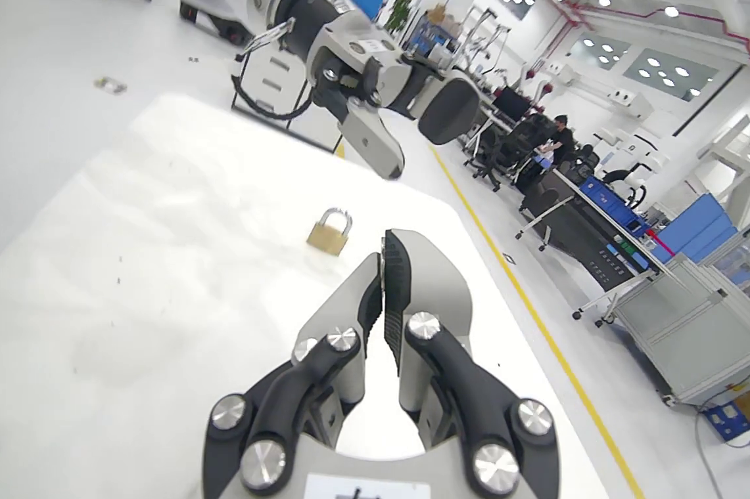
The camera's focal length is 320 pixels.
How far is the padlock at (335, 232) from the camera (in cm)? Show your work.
Actual size ≈ 4.3 cm
Edges: (316, 222), (347, 238)
Apparent size = √((347 - 316)² + (238 - 222)²) = 35 px
Depth = focal length × actual size / apparent size = 320 × 4.3 / 35 = 39.3 cm
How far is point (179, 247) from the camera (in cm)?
29.7
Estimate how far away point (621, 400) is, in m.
2.019
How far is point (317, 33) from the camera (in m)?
0.224
